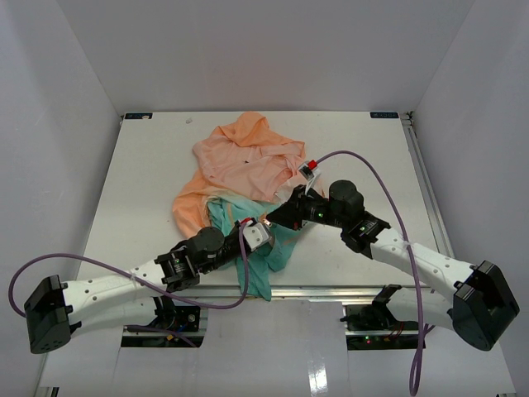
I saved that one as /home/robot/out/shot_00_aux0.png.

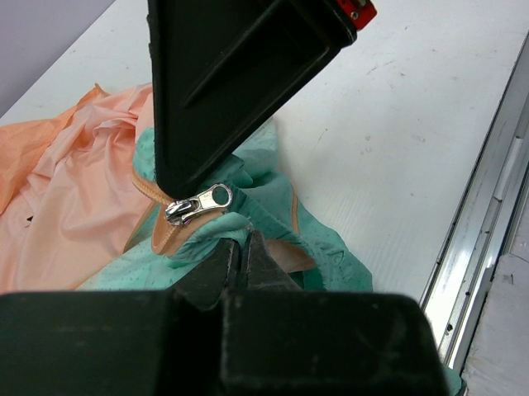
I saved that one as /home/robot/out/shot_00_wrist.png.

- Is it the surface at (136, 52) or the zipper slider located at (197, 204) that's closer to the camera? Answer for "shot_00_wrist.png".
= zipper slider located at (197, 204)
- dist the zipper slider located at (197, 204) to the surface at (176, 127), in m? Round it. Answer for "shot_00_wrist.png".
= 0.03
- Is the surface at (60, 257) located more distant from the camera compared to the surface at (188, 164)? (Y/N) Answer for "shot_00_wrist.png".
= Y
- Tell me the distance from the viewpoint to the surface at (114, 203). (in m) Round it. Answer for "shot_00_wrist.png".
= 0.38
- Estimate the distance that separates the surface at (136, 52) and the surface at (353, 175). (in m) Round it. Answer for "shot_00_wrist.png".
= 0.43
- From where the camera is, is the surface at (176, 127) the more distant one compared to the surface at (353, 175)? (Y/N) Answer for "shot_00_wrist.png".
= N
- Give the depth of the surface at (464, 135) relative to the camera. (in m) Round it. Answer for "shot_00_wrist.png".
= 0.33
